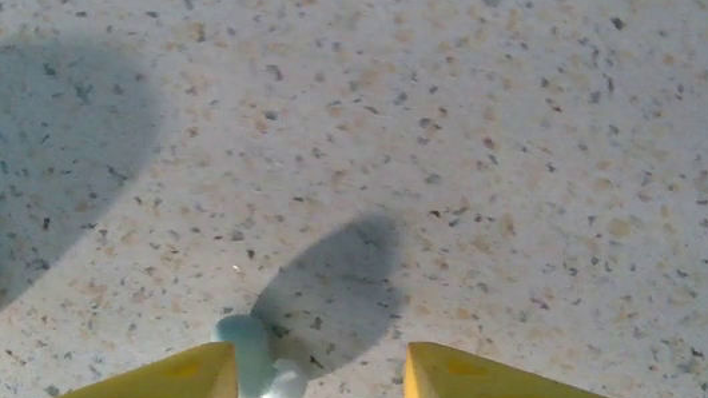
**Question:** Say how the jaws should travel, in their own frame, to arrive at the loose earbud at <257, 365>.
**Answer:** Left by 15 mm; down by 24 mm; forward by 24 mm.

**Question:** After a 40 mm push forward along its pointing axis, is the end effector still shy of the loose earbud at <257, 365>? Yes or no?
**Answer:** No.

